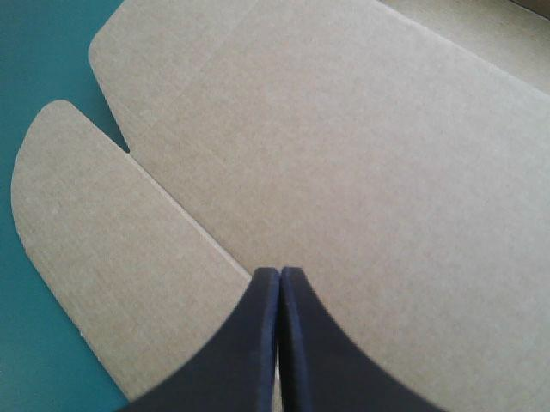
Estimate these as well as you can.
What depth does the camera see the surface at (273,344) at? approx. 0.086 meters
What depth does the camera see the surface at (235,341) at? approx. 0.081 meters
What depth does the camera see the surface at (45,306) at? approx. 0.278 meters
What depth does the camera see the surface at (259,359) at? approx. 0.074 meters
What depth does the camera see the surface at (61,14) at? approx. 0.411 meters
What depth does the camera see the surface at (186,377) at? approx. 0.068 meters
